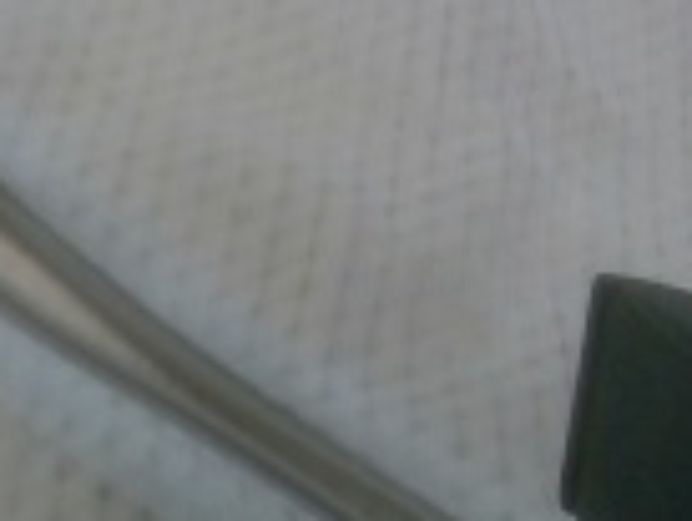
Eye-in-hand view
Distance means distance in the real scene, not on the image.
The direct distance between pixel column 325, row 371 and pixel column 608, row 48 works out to 0.10 metres.
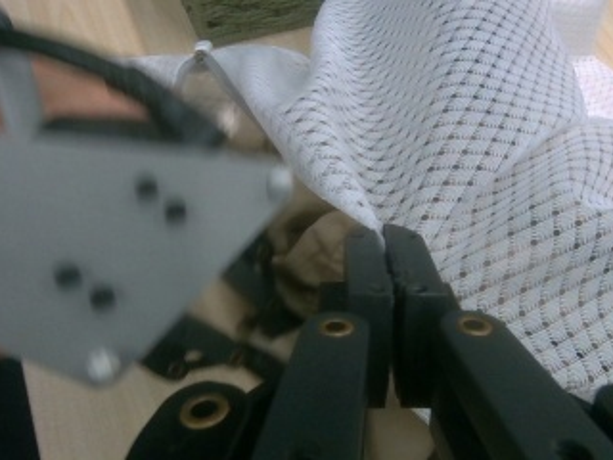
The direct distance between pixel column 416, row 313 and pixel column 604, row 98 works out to 0.33 metres.
